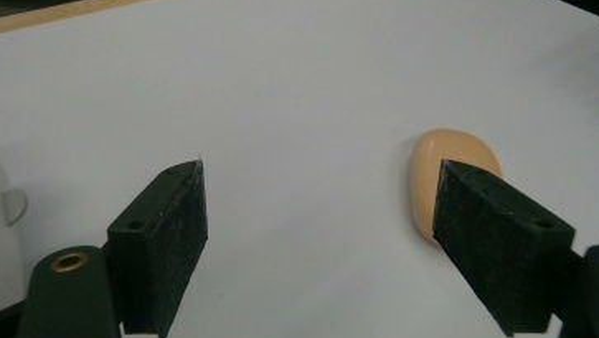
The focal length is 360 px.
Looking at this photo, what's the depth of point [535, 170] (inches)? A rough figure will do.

I'd say 10in.

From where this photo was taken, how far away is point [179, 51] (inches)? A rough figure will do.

Roughly 12in.

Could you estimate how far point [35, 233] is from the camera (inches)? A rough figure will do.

8in or so.

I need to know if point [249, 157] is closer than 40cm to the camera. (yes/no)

yes

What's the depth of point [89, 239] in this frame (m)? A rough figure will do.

It's about 0.20m away.

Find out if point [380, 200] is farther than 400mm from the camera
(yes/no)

no

